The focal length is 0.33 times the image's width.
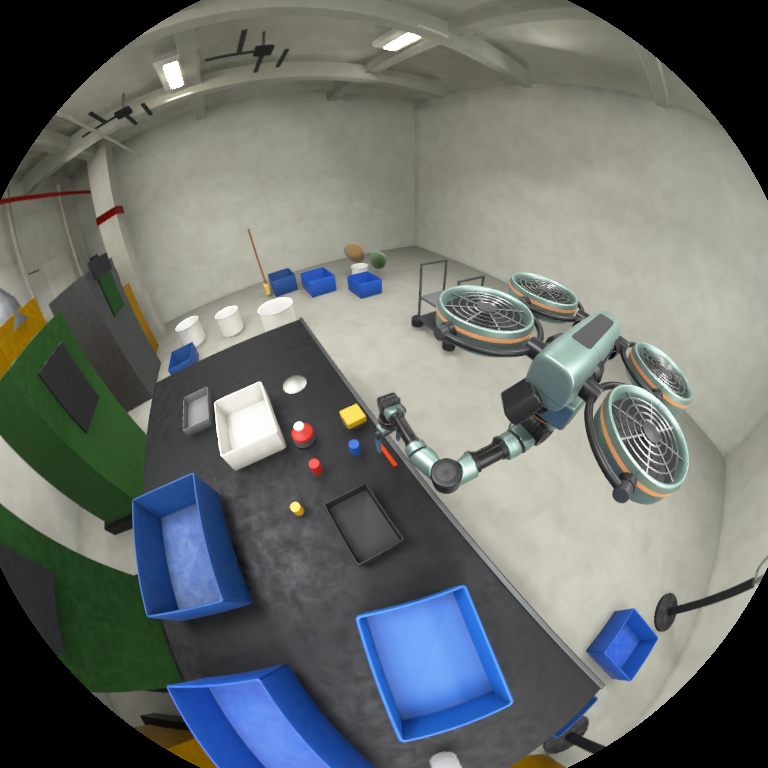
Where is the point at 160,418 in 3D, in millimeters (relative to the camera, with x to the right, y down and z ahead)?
(-1408, 217, 1174)

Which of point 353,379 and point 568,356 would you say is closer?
point 568,356

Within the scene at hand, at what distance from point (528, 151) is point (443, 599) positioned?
5.54 m

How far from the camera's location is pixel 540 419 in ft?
1.80

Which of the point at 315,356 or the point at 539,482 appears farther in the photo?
the point at 539,482

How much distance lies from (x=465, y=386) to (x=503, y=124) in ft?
16.02

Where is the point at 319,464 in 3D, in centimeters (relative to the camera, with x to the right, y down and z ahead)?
(-25.4, 31.7, 95.4)

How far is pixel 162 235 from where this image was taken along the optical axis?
3026mm

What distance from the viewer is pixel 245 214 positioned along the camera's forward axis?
3818 millimetres

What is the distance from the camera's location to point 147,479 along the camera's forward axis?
0.88m

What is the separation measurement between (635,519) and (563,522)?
0.89 metres

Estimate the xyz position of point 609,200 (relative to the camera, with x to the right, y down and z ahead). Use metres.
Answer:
(3.287, -2.675, 1.982)

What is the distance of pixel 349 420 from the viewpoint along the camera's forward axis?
111.1 centimetres

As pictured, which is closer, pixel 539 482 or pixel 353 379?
pixel 539 482

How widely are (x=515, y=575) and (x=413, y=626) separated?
115.9cm

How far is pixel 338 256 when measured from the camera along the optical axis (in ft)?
18.27

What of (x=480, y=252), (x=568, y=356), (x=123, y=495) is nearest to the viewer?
(x=568, y=356)

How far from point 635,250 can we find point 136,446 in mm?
6477

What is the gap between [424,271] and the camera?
483.0cm

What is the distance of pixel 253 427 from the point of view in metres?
1.14

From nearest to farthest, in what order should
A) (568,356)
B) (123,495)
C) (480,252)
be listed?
(568,356) < (123,495) < (480,252)

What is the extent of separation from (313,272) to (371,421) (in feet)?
13.46

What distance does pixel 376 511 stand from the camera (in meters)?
0.86
